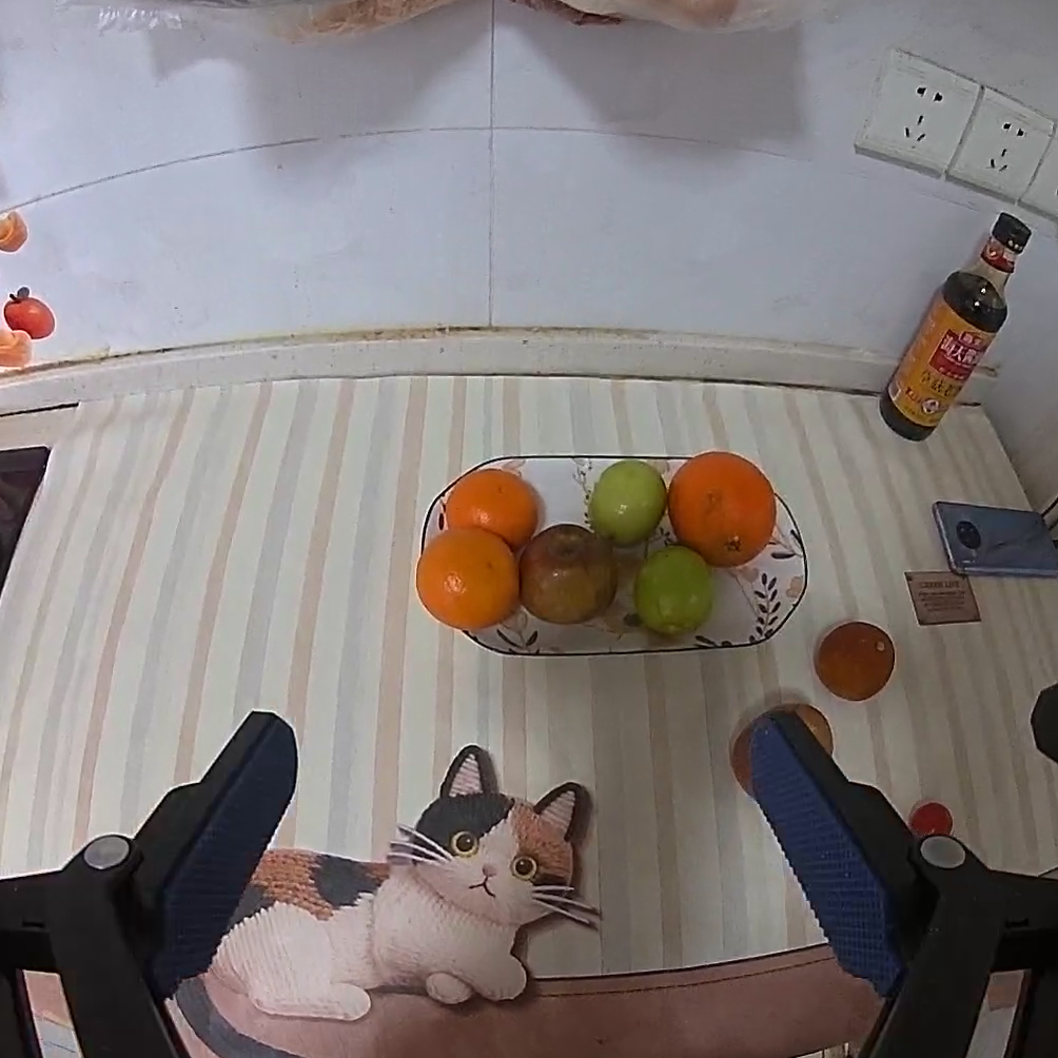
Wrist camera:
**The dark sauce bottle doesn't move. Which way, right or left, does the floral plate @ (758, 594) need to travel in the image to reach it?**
Right

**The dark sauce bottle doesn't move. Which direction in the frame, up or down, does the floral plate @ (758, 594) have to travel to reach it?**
Up

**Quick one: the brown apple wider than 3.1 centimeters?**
Yes

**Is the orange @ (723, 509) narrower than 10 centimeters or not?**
Yes

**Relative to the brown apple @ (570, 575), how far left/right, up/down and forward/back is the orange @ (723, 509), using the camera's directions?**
Right: 10 centimeters / up: 4 centimeters / forward: 1 centimeter

